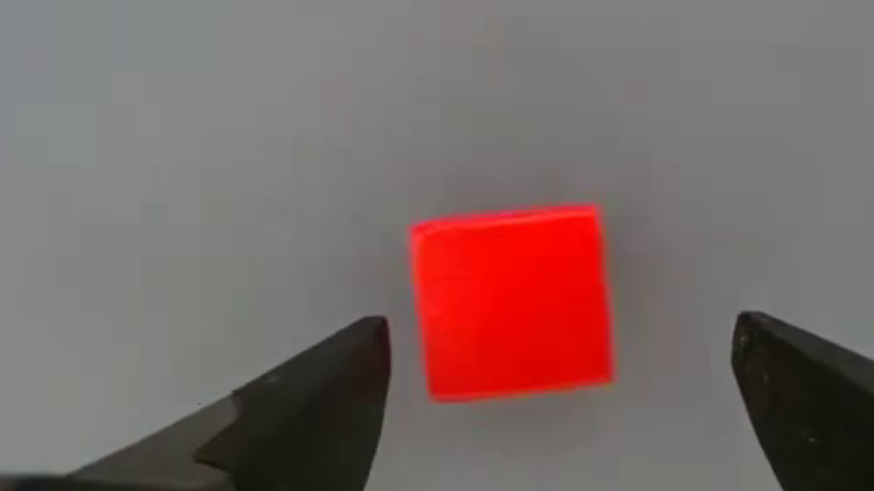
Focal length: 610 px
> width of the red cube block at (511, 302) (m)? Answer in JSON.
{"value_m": 0.031}
